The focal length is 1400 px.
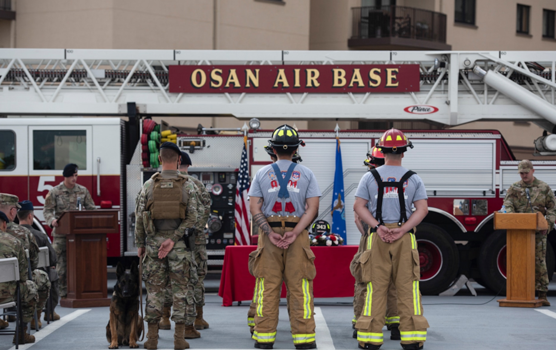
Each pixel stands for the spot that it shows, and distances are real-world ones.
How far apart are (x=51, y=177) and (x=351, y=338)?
336 inches

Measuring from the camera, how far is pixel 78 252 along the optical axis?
18.9 metres

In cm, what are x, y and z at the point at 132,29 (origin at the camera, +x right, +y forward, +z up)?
(-420, 4031, 420)

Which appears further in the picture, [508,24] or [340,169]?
[508,24]

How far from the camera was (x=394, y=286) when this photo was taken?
13556 millimetres

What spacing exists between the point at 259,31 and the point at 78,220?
26340 millimetres

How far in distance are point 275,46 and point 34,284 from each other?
3164cm

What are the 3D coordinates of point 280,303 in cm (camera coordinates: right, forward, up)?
(4, 1954, -179)

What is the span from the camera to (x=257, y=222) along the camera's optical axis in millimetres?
12834

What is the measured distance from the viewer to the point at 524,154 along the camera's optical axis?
51.2 metres

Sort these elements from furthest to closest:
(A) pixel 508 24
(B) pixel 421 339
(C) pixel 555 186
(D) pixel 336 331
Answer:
(A) pixel 508 24 > (C) pixel 555 186 > (D) pixel 336 331 > (B) pixel 421 339

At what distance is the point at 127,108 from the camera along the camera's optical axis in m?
22.8

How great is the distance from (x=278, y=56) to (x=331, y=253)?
610cm

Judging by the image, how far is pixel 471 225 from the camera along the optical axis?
70.3ft

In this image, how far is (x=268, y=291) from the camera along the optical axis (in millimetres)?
12599

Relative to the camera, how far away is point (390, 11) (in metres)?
50.0

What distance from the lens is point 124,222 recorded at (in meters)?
21.5

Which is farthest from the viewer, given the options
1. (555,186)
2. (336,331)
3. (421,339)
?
(555,186)

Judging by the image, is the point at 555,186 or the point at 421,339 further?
the point at 555,186

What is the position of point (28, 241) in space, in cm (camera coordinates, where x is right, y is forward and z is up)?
(-246, 1380, -66)

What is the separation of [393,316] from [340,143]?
25.5 ft

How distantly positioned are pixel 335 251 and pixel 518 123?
33.7 meters

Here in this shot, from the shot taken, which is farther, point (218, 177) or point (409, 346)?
point (218, 177)
